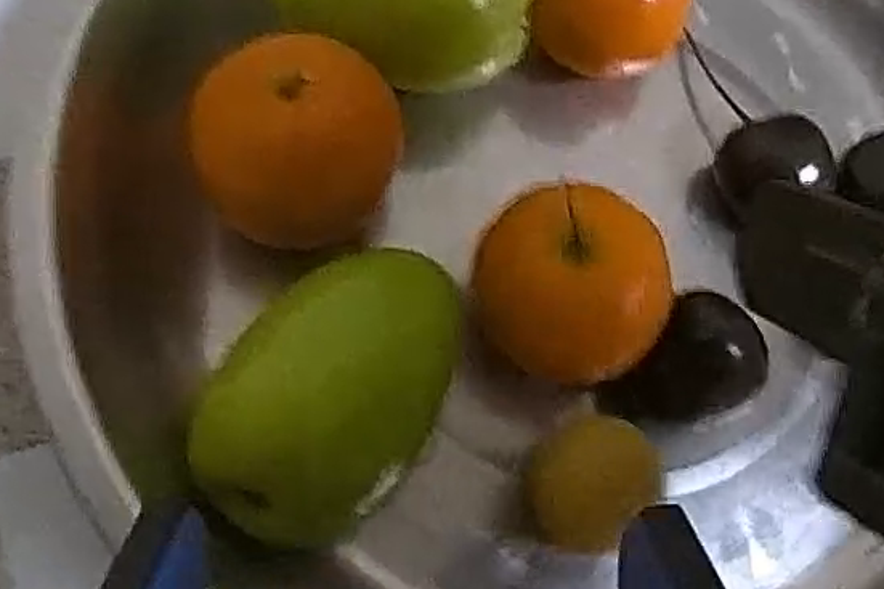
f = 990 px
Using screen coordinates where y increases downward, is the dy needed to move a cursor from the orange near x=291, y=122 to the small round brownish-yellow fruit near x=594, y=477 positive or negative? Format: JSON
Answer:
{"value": "positive"}
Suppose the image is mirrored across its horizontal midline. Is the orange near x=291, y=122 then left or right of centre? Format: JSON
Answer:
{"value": "left"}
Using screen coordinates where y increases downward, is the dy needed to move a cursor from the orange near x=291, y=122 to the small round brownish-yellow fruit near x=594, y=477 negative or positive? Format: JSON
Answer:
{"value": "positive"}
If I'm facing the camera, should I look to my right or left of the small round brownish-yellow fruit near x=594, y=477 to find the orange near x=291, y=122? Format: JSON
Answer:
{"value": "right"}
